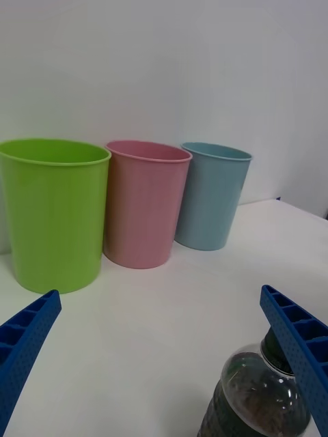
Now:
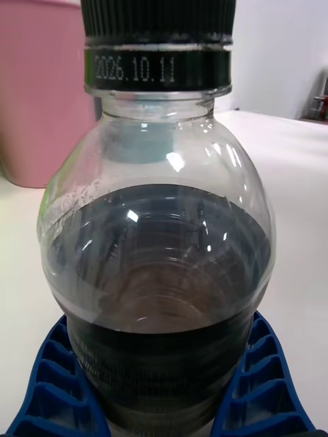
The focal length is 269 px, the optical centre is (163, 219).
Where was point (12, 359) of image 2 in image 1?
[139, 414]
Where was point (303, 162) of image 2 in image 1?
out of view
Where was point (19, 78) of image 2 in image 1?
[141, 201]
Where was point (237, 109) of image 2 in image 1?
[278, 199]
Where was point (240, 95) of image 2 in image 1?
[282, 188]
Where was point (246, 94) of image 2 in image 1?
[288, 187]
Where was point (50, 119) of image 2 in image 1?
[152, 226]
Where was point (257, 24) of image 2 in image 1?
[305, 138]
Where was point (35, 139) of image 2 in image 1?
[138, 237]
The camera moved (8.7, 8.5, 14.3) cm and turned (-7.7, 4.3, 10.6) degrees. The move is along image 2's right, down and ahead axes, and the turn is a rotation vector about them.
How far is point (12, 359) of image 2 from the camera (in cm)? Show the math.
Match in image 1: (139, 414)
Lens distortion: small
With the camera's turn undone = (139, 414) rotated by (7.7, -4.3, -10.6) degrees = (152, 367)
Shift in x = 152 − 12 = 140 px
Pixels from centre = 152 − 163 = -11 px
Depth = (focal length × move right − pixels from centre × move ahead) / shift = (269 × 8.7 − (-11) × 14.3) / 140 = (2340.3 − (-157.3)) / 140 = 2497.6 / 140 = 17.8 cm
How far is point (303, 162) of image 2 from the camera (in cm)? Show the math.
Match in image 1: out of view, so can't triangulate
Depth by eye ≈ 49.4 cm
